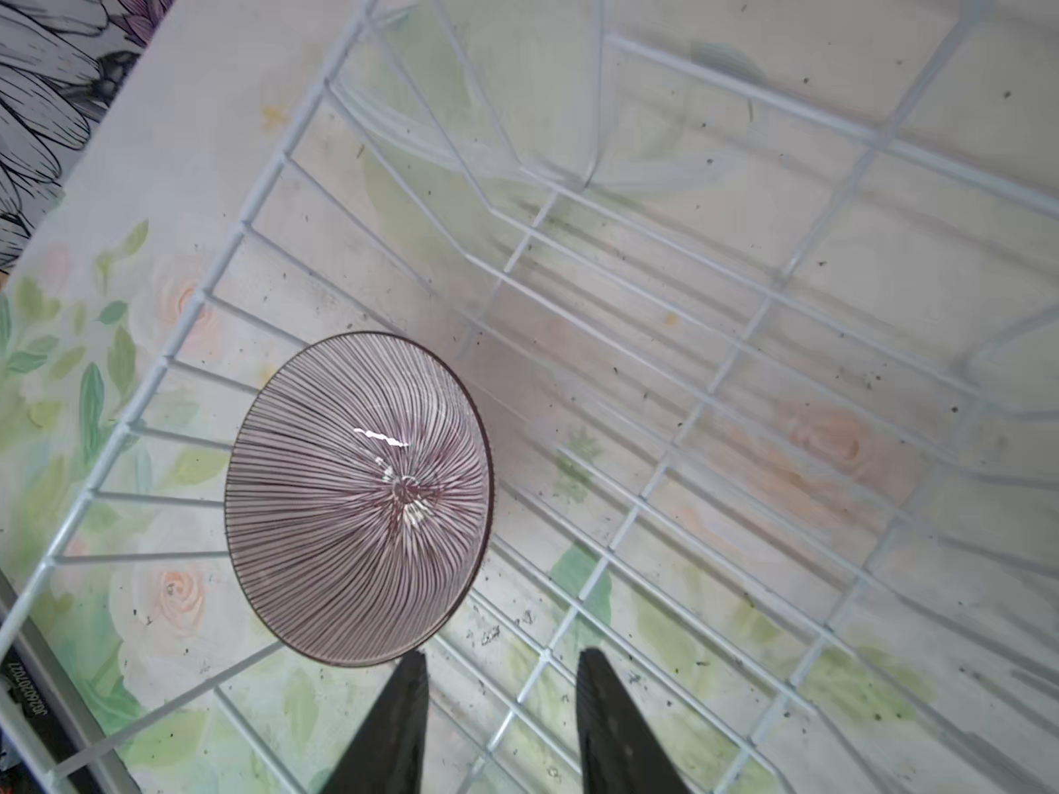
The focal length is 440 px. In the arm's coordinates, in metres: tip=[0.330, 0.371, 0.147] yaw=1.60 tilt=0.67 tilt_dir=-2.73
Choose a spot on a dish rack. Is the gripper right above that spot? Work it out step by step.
Dish rack: at (846, 514)
Where the gripper would land: (571, 568)
Error right in the picture ≈ 0.120 m
Error up in the picture ≈ 0.025 m
Picture right, in the arm's axes = (cos(yaw), sin(yaw)) = (cos(1.60), sin(1.60)) = (-0.029, 1.000)
Picture up, in the arm's axes = (-sin(yaw), cos(yaw)) = (-1.000, -0.029)
Move = error right × picture right + error up × picture up = 0.120 × (-0.029, 1.000) + 0.025 × (-1.000, -0.029) = (-0.028, 0.119) m
Target = tip + move = (0.330, 0.371) + (-0.028, 0.119) = (0.302, 0.490) m
Distance to move = √((-0.028)² + 0.119²) = 0.122 m
Lined up (within 0.02 m)? 0.122 ≥ 0.02, so no
